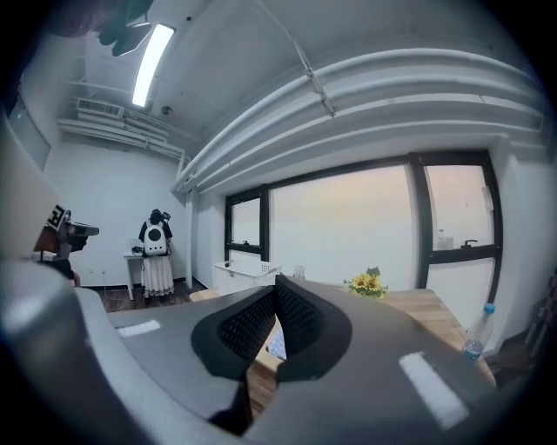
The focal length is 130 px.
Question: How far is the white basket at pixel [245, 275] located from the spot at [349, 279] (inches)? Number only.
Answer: 41.4

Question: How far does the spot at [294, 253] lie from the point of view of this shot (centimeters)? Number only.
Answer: 152.1

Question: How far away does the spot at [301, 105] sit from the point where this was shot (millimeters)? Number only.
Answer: 742

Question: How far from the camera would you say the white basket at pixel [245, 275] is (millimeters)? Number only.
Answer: 603

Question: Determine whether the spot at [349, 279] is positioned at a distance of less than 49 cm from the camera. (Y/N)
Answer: N

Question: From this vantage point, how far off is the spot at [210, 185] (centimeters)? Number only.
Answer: 219.3

